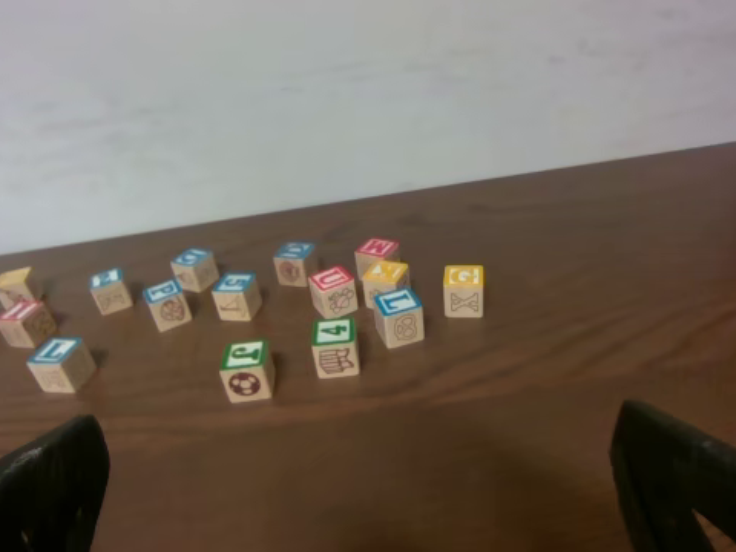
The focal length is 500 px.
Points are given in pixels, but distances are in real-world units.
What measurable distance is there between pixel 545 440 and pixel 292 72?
0.447 m

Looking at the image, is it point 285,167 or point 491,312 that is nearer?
point 491,312

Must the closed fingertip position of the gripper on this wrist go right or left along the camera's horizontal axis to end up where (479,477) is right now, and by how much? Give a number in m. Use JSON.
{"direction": "right", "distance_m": 0.065}

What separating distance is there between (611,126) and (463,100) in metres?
0.194

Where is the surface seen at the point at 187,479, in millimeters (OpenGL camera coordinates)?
(-108, -122, -293)

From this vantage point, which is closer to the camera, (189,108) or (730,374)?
(730,374)

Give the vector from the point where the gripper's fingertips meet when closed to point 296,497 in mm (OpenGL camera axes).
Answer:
(-36, -89, -181)

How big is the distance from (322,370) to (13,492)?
0.939 ft

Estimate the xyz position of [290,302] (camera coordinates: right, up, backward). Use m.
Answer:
(-0.069, -0.024, -0.442)

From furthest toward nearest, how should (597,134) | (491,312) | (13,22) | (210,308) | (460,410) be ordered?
(597,134) > (13,22) > (210,308) > (491,312) > (460,410)

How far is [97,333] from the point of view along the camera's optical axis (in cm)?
43.5

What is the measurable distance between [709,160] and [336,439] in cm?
57.9

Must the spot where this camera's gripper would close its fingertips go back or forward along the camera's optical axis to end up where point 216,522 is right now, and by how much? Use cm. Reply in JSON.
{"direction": "forward", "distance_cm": 17.3}

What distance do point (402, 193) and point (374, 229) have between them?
9.7cm

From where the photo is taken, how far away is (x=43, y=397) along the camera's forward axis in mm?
369

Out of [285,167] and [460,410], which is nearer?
[460,410]

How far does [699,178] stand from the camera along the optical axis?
56.8 centimetres

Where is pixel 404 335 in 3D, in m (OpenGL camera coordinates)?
(0.026, -0.044, -0.371)

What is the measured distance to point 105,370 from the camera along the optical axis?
1.278ft

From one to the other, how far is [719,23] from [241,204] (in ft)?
1.958

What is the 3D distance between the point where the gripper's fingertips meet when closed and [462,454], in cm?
21.4

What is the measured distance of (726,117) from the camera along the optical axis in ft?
2.086

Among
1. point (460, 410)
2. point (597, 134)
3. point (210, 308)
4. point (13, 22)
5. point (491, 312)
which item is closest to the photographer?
point (460, 410)

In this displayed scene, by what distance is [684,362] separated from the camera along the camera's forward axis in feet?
1.091

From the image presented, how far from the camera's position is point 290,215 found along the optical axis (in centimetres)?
60.3

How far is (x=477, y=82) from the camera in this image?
57.5 cm

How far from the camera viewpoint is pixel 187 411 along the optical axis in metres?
0.341
